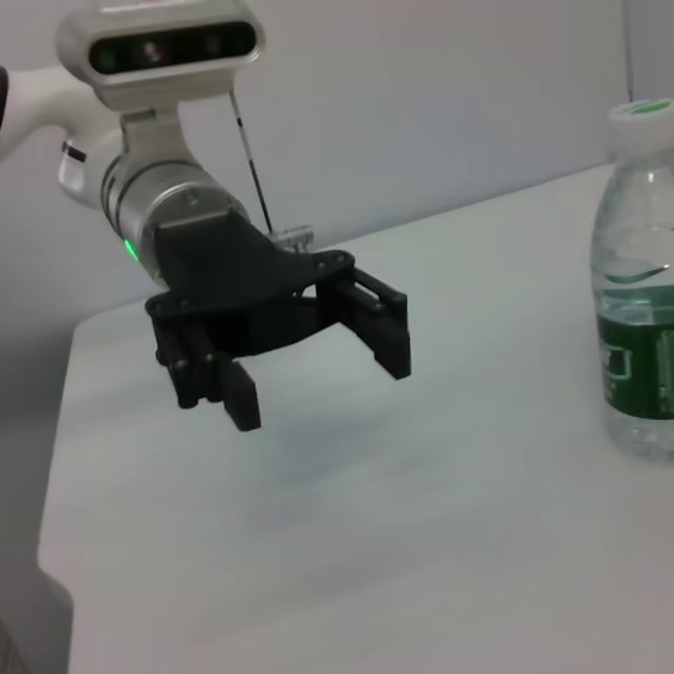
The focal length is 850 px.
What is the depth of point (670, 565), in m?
0.38
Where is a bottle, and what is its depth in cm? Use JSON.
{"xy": [657, 295], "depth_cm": 39.7}
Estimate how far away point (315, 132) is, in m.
0.83
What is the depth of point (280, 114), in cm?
81.7
